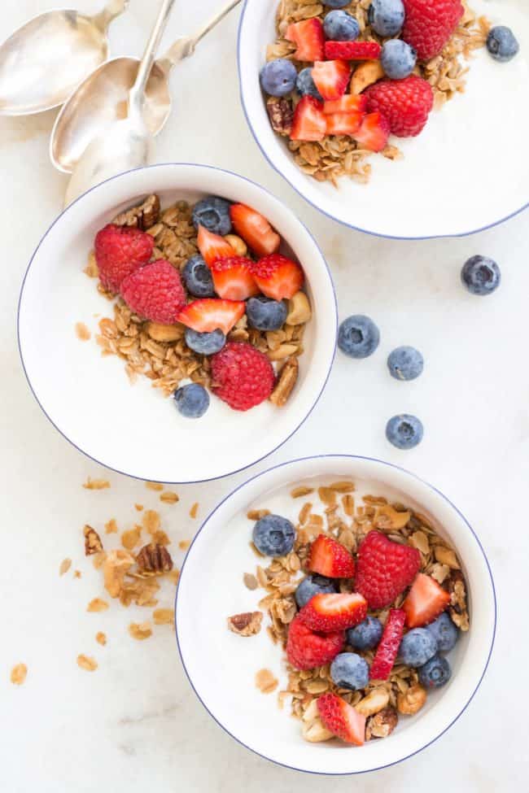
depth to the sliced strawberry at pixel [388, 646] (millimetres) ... 528
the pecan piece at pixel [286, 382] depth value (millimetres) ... 541
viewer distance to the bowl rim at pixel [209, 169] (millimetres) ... 519
